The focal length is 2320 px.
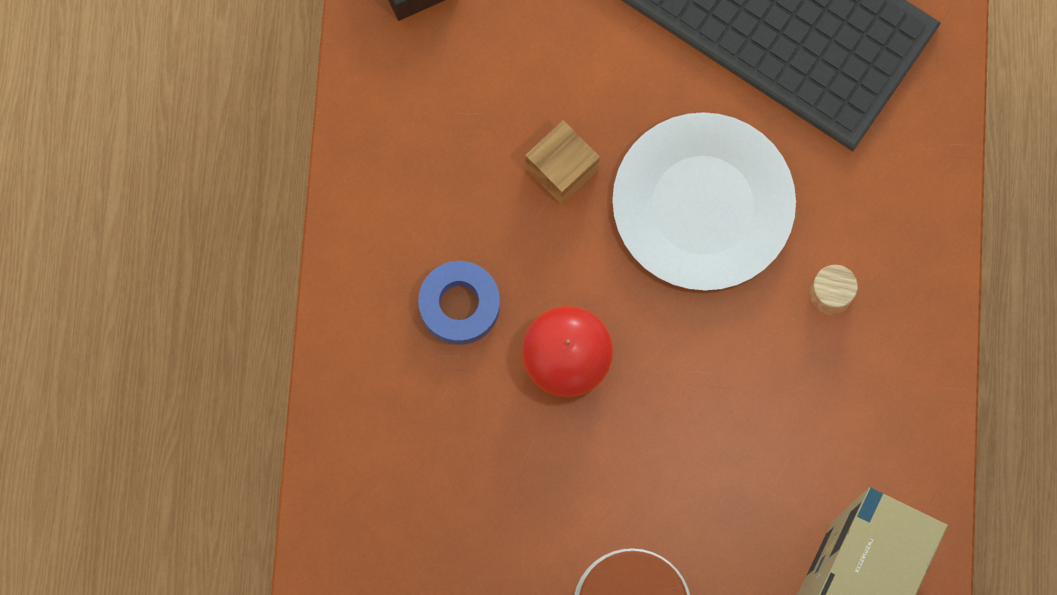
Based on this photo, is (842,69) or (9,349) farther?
(9,349)

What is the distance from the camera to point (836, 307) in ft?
6.04

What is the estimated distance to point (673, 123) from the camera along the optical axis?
1.89m

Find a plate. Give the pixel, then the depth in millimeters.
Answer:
[704, 201], 1886 millimeters

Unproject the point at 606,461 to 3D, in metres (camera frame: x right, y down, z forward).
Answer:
(0.062, 0.130, 1.846)

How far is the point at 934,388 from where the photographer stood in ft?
6.09

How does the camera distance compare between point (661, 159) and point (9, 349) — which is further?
point (9, 349)

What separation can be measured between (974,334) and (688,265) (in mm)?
236

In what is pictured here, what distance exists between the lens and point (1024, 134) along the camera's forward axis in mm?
2586

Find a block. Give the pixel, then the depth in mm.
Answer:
(562, 161), 1854 mm

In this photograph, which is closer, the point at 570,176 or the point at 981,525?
the point at 570,176

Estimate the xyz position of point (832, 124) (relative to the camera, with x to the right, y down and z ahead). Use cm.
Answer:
(24.7, -14.0, 188.9)

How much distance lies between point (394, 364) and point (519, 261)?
13.1cm

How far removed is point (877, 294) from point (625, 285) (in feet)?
0.67

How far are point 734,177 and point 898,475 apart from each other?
0.898 ft

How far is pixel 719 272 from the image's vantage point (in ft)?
6.12

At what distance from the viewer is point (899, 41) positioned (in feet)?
6.23

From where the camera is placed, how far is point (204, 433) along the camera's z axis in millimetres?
2520

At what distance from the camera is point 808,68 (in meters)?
1.90
